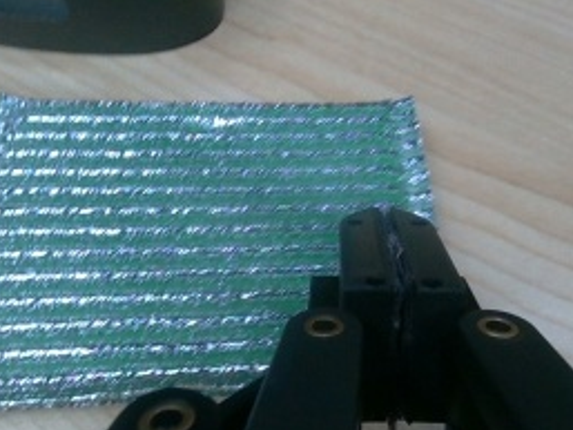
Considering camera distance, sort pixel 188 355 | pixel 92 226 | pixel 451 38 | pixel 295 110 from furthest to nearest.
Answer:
1. pixel 451 38
2. pixel 295 110
3. pixel 92 226
4. pixel 188 355

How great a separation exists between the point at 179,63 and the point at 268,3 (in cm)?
4.7

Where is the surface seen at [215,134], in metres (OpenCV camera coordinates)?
(-0.023, -0.026, 0.163)

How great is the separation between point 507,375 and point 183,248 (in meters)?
0.103

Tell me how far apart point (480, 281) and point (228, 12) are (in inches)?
5.50

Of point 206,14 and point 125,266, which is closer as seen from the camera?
point 125,266

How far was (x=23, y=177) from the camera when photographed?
155 mm

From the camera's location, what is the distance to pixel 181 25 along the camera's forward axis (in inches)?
7.07

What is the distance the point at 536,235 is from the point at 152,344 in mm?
119

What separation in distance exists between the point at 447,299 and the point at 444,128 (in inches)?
4.23

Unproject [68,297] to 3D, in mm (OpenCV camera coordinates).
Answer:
(-58, 22, 136)

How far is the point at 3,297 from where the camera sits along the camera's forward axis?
136 millimetres

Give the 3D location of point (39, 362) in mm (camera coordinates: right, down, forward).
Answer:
(-62, 37, 127)

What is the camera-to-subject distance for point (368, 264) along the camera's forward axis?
0.085 metres

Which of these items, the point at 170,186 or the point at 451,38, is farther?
the point at 451,38

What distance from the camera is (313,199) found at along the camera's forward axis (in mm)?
152

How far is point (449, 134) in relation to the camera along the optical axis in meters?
0.167

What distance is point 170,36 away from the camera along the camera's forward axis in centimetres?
18.1

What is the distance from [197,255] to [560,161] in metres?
0.127

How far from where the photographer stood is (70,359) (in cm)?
12.8

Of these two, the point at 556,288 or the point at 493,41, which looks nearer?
the point at 556,288

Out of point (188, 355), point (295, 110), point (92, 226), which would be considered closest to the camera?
point (188, 355)

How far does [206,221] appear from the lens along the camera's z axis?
0.484 ft
